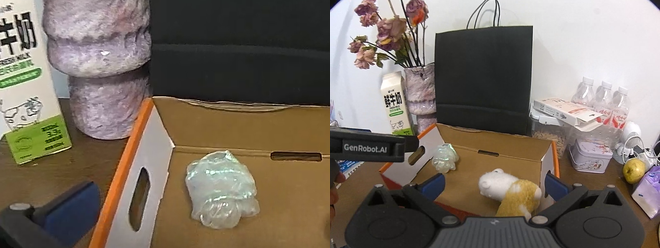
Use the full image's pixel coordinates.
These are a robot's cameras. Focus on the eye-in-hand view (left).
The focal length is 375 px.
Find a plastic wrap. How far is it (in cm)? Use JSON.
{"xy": [222, 190], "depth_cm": 30.8}
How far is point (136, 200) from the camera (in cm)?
30.4
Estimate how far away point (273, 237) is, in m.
0.319
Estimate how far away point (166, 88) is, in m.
0.392
